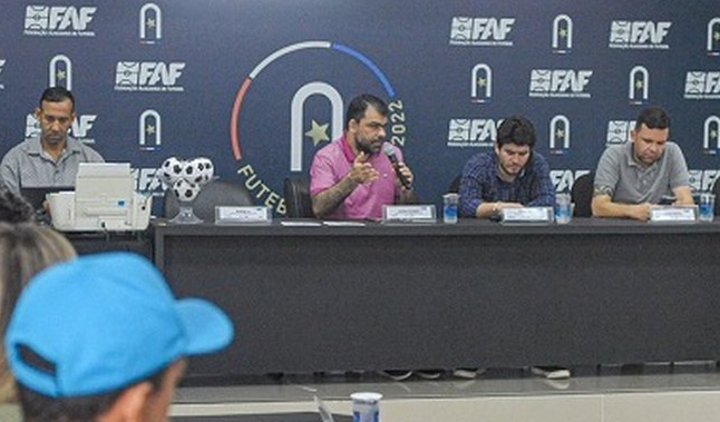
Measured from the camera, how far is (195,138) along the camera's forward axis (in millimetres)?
8401

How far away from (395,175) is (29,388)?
5.23m

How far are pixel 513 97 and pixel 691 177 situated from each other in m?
1.25

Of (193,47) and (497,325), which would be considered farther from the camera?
(193,47)

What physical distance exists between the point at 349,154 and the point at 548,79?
273 centimetres

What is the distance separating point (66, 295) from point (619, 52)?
7899mm

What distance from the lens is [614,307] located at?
21.1 ft

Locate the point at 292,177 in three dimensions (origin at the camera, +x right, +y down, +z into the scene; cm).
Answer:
(-38, -19, 840)

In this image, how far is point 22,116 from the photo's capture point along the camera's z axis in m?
8.14

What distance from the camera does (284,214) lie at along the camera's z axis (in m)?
7.45

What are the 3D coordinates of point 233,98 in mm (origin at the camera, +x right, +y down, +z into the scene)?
(-720, -641, 8444)

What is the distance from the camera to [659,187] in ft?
22.3

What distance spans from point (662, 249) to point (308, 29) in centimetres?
290

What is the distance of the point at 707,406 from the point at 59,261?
451 centimetres

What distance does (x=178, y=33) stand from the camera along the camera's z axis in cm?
836

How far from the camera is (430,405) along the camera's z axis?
19.0 feet

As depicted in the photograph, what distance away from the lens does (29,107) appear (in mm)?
8159

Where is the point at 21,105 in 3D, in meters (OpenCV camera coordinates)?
(-1.85, -0.58, 8.14)

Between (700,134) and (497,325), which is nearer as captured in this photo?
(497,325)

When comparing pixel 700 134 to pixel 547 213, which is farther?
pixel 700 134

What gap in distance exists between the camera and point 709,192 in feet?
30.0
